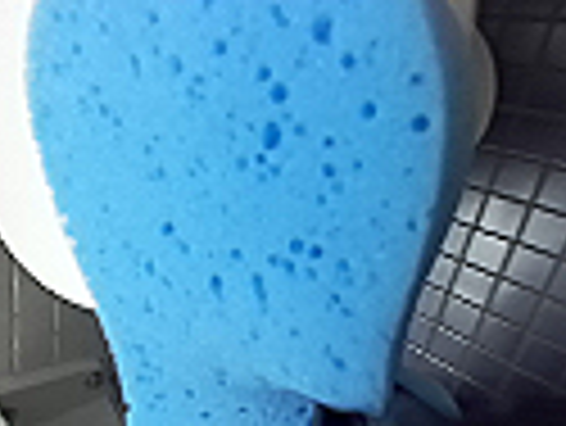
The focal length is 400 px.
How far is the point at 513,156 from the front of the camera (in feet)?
1.595

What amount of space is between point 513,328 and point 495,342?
0.032 meters

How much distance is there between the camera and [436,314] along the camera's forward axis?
1.894 feet

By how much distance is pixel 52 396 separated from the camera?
0.943 m

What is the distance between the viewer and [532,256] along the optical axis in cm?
49.0

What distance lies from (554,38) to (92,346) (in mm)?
1131

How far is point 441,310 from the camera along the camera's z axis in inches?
22.55

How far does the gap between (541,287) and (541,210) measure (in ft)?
0.318

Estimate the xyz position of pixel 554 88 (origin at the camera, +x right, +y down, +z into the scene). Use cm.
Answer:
(31.1, -14.3, 45.1)

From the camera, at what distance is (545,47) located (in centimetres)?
45.1

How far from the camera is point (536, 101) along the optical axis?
46.4 cm

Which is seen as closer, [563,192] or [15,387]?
[563,192]

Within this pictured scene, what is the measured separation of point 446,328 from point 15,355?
0.903m

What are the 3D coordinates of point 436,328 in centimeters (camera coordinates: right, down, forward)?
(22.7, 17.1, 58.0)

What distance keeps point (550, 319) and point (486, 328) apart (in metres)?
0.077

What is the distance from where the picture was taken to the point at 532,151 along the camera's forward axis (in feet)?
1.554

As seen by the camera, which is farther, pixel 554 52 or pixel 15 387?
pixel 15 387

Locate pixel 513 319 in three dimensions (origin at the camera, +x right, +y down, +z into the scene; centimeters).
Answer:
(30.1, 13.9, 51.2)

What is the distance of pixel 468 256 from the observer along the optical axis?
0.538 metres

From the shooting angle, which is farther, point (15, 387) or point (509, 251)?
point (15, 387)

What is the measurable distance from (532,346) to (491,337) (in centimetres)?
4.8
